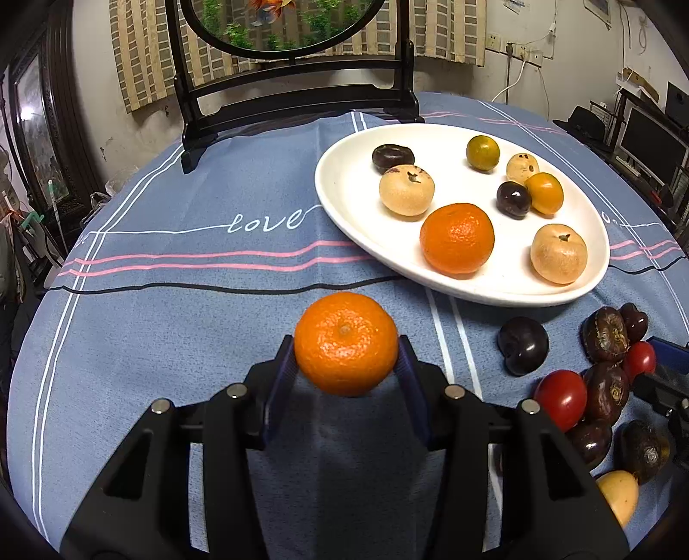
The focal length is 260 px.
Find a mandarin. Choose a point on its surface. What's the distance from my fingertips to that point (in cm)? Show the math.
Where the fingertips would meet: pixel (343, 341), depth ≈ 13.1 cm
Mandarin: pixel (346, 343), depth ≈ 9.7 cm
Ahead = object depth - fingertip depth = 9.7 - 13.1 = -3.4 cm
Right of the fingertips ≈ 0.1 cm
Down from the fingertips ≈ -0.8 cm
Distance = √(ahead² + right² + down²) = √((-3.4)² + 0.1² + (-0.8)²) = 3.5 cm
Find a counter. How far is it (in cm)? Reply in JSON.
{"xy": [171, 328], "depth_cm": 13.2}
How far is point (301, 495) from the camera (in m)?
0.079
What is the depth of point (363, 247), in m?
0.132
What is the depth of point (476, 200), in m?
0.202
